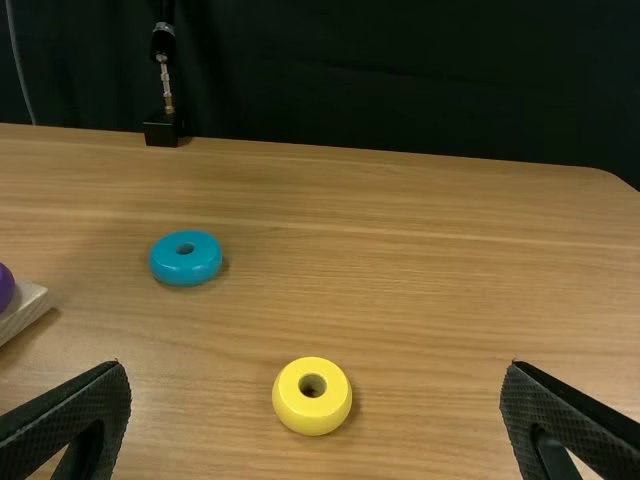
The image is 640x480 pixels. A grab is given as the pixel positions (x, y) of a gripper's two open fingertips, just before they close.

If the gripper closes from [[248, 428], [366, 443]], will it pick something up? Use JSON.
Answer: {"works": false, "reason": "slips"}

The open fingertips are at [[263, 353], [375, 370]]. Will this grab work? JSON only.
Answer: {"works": false, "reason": "slips"}

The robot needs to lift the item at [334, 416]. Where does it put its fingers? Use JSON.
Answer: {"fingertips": [[256, 396], [366, 410]]}

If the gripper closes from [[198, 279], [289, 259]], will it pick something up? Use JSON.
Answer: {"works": false, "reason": "finger_hits_object"}

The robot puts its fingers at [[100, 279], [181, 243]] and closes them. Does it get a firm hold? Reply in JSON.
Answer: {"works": false, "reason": "finger_hits_object"}

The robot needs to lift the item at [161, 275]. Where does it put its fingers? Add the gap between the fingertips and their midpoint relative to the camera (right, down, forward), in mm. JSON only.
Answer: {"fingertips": [[137, 271], [233, 256]], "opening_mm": 83, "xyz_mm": [-113, 20, 347]}

